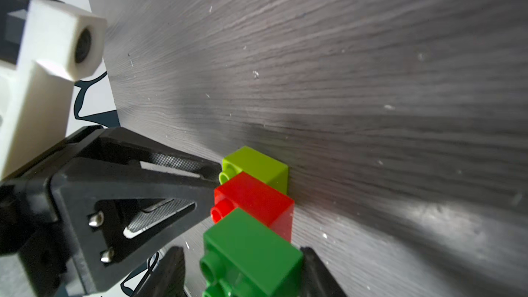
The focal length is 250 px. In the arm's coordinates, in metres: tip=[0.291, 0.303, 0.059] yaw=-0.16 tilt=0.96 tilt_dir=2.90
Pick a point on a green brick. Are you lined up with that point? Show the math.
Green brick: pixel (249, 257)
Spot straight below the gripper: (247, 258)
Gap right in the image ≈ 0.007 m
Gap up in the image ≈ 0.011 m
Image right, in the arm's axes = (cos(yaw), sin(yaw)) = (cos(-0.16), sin(-0.16)) = (0.987, -0.159)
Image up, in the arm's axes = (-sin(yaw), cos(yaw)) = (0.159, 0.987)
Move = gap right * image right + gap up * image up = 0.007 * (0.987, -0.159) + 0.011 * (0.159, 0.987) = (0.009, 0.010) m
Target = tip + move = (0.291, 0.303) + (0.009, 0.010) = (0.300, 0.313) m
Distance to move = sqrt(0.009^2 + 0.010^2) = 0.013 m
Lined up (within 0.02 m)? 0.013 < 0.02, so yes
